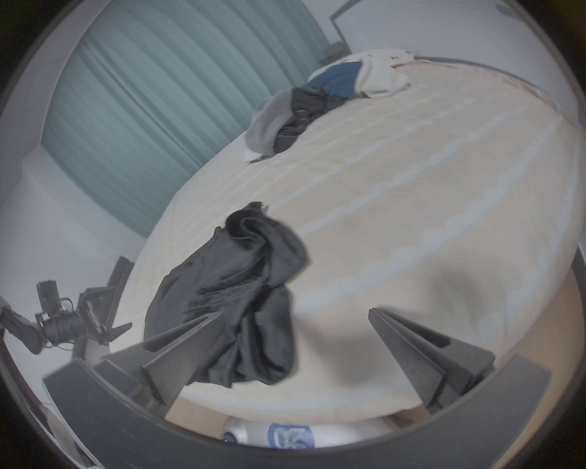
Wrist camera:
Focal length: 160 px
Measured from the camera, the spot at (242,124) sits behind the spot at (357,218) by 1114 mm.
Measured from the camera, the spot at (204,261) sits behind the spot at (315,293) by 104 mm.
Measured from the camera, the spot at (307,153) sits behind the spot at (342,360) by 192 mm.
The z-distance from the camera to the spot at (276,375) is 99 mm.
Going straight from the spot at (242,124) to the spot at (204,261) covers 1529 mm.
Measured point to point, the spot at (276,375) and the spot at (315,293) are 75 mm apart.
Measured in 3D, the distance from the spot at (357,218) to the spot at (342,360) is 125 mm.
